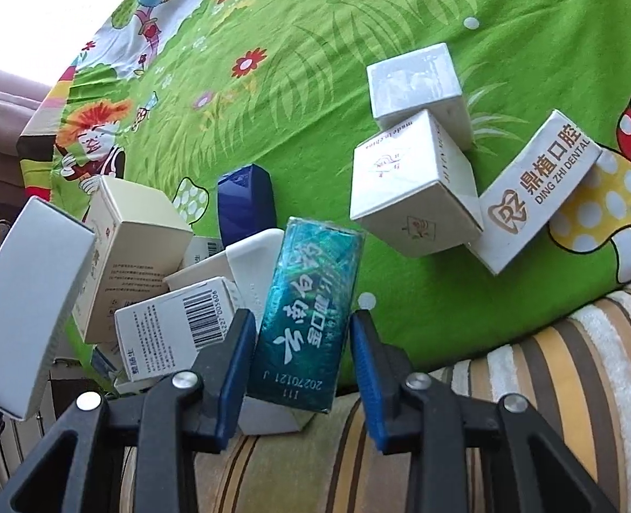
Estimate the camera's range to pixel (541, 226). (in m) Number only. 0.115
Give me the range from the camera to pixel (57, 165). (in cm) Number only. 34.5
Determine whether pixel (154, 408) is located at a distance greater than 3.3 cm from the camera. yes
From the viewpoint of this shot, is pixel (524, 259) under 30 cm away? yes
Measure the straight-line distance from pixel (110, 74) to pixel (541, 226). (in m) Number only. 0.590
